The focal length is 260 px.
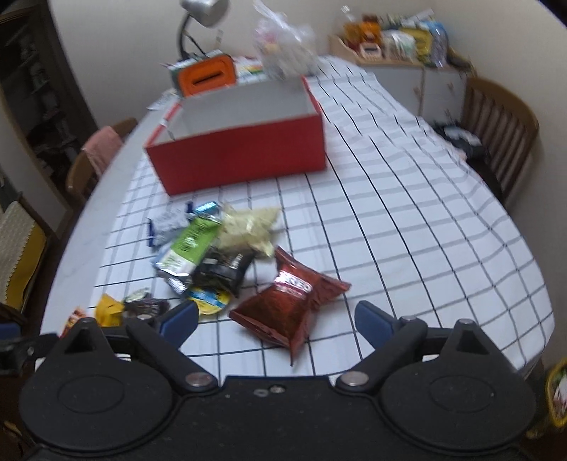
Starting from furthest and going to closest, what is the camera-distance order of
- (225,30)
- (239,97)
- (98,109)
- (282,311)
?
(98,109) → (225,30) → (239,97) → (282,311)

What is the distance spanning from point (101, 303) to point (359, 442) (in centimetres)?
35.1

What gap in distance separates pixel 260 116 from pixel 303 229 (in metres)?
0.33

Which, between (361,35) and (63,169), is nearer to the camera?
(361,35)

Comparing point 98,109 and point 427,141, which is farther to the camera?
point 98,109

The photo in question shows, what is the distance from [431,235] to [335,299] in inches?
6.24

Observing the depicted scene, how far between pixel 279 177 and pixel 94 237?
0.36 metres

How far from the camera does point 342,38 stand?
2.781 ft

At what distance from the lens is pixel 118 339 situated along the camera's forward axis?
0.246 ft

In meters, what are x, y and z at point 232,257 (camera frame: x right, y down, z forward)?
(-0.048, 0.017, 0.278)

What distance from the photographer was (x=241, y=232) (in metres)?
0.31

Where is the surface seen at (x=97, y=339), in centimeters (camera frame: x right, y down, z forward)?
(-5.7, 3.1, 6.5)

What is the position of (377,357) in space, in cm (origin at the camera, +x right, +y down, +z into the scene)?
(2.8, 3.2, 6.5)

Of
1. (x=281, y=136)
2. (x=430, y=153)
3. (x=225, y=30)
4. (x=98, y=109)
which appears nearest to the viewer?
(x=281, y=136)

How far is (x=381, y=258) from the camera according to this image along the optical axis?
0.30m

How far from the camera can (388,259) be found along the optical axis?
11.54 inches

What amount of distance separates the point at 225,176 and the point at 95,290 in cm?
27.9

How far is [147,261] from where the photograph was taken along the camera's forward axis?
1.153ft

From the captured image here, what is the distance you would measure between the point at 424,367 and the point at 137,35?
4.538 feet

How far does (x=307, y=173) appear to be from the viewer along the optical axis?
1.367 feet

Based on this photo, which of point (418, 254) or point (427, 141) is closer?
point (418, 254)

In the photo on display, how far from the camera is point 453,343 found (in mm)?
65

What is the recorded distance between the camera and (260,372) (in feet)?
0.78
